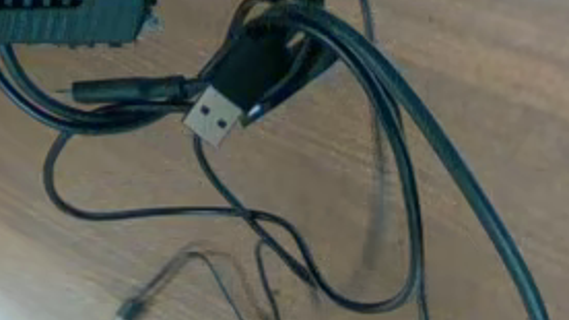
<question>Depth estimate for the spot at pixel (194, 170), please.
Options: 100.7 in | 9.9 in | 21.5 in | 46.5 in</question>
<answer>21.5 in</answer>
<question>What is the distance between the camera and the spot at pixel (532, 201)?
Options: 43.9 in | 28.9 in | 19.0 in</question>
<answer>19.0 in</answer>
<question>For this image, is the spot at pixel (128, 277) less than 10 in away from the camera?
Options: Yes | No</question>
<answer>No</answer>
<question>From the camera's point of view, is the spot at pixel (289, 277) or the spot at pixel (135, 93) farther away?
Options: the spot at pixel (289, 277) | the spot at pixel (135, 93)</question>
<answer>the spot at pixel (289, 277)</answer>
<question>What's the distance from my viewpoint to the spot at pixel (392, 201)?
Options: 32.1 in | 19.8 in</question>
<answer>19.8 in</answer>
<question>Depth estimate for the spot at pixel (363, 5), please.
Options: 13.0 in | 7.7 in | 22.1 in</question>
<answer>22.1 in</answer>
